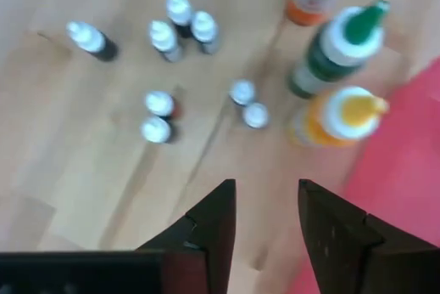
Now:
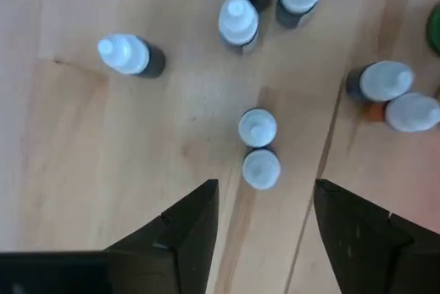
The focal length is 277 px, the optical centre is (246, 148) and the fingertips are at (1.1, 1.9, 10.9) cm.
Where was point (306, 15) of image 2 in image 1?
[210, 46]
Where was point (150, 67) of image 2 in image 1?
[104, 52]
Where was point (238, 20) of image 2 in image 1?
[158, 33]
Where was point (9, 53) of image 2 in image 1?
[6, 20]
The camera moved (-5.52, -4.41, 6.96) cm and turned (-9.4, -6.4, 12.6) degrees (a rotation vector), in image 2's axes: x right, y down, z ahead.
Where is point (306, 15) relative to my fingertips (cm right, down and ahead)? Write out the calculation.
Match in image 1: (210, 46)
Lens distortion: small
Without the rotation = (210, 46) rotated by (9.4, 6.4, -12.6) degrees = (212, 1)
Parallax in x = 212 − 306 = -94 px
Pixels from centre = 212 − 246 = -34 px
Depth = (focal length × move right − pixels from centre × move ahead) ÷ parallax = (277 × (-5.52) − (-34) × 6.96) ÷ (-94) = (-1529.04 − (-236.64)) ÷ (-94) = -1292.4 ÷ (-94) = 13.7 cm
Right of the camera = (x − centre x) × depth ÷ focal length = (306 − 246) × 13.7 ÷ 277 = 3.0 cm
Down from the camera = (y − centre y) × depth ÷ focal length = (15 − 148) × 13.7 ÷ 277 = -6.6 cm
Offset = (right, down, depth) − fingertips = (3.0, -6.6, 13.7) − (1.1, 1.9, 10.9) = (1.9, -8.5, 2.8) cm
Between the fingers? no
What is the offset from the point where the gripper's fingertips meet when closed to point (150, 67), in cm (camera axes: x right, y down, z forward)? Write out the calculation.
Match in image 1: (104, 52)
Lens distortion: small
Without the rotation = (104, 52) rotated by (9.4, 6.4, -12.6) degrees = (111, 36)
Parallax in x = 111 − 150 = -39 px
Pixels from centre = 111 − 246 = -135 px
Depth = (focal length × move right − pixels from centre × move ahead) ÷ parallax = (277 × (-5.52) − (-135) × 6.96) ÷ (-39) = (-1529.04 − (-939.6)) ÷ (-39) = -589.44 ÷ (-39) = 15.1 cm
Right of the camera = (x − centre x) × depth ÷ focal length = (150 − 246) × 15.1 ÷ 277 = -5.2 cm
Down from the camera = (y − centre y) × depth ÷ focal length = (67 − 148) × 15.1 ÷ 277 = -4.4 cm
Offset = (right, down, depth) − fingertips = (-5.2, -4.4, 15.1) − (1.1, 1.9, 10.9) = (-6.3, -6.3, 4.2) cm
Between the fingers? no
